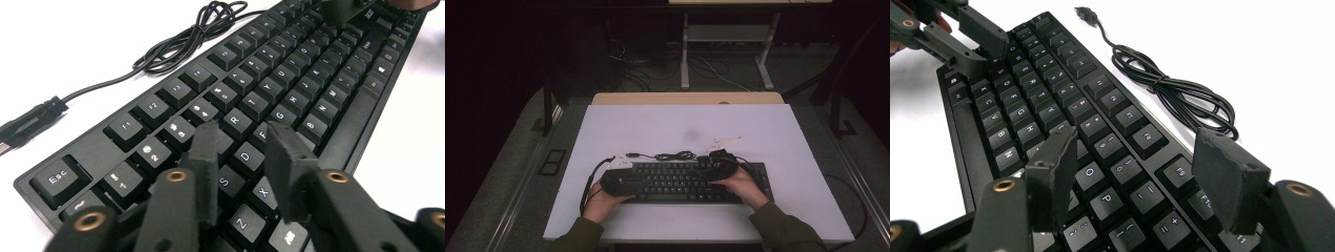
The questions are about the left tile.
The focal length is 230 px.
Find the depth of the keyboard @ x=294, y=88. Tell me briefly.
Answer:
Somewhere near 162 mm.
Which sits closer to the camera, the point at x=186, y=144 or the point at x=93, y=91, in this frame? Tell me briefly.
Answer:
The point at x=186, y=144.
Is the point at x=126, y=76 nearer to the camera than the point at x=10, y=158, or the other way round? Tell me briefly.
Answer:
Should be the point at x=10, y=158.
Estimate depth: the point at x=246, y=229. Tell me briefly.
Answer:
About 106 mm.
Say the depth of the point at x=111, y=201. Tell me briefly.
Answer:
Roughly 105 mm.
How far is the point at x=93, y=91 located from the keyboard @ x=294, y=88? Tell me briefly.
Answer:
The distance is about 137 mm.
